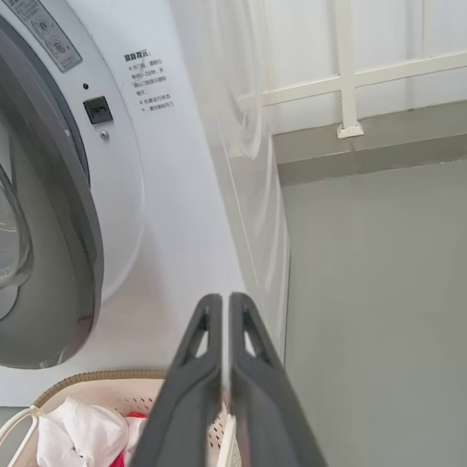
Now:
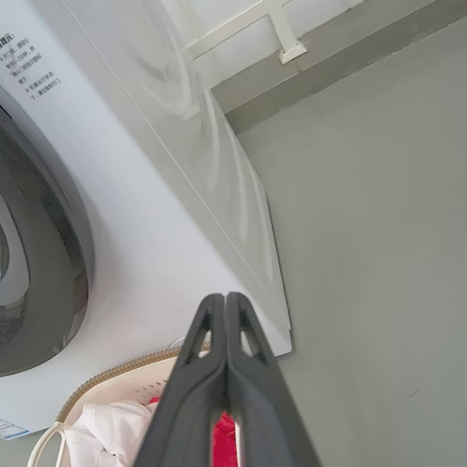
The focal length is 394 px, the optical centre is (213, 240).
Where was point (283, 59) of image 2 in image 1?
[339, 134]
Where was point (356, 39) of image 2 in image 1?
[411, 139]
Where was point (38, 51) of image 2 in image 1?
[165, 74]
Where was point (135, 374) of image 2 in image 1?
[122, 384]
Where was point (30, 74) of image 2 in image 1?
[149, 90]
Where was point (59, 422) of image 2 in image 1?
[35, 406]
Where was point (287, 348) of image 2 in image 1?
hidden
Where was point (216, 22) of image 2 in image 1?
[289, 80]
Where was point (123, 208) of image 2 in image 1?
[179, 229]
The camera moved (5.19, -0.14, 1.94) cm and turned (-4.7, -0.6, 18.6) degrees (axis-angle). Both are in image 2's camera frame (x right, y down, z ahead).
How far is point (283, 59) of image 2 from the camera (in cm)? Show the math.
Match in image 1: (339, 134)
Lens distortion: small
Corrected for the turn = (339, 134) rotated by (4.7, 0.6, -18.6) degrees = (300, 62)
Parallax in x = 300 - 283 = 17 px
Pixels from centre = 300 - 213 = 87 px
Depth = (focal length * move right - pixels from centre * move ahead) / parallax = (394 * 5.19 - 87 * 1.94) / 17 = (2044.86 - 168.78) / 17 = 1876.08 / 17 = 110.4 cm
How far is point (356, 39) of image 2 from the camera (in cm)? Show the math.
Match in image 1: (411, 139)
Lens distortion: small
Corrected for the turn = (411, 139) rotated by (4.7, 0.6, -18.6) degrees = (373, 42)
Parallax in x = 373 - 356 = 17 px
Pixels from centre = 373 - 213 = 160 px
Depth = (focal length * move right - pixels from centre * move ahead) / parallax = (394 * 5.19 - 160 * 1.94) / 17 = (2044.86 - 310.4) / 17 = 1734.46 / 17 = 102.0 cm
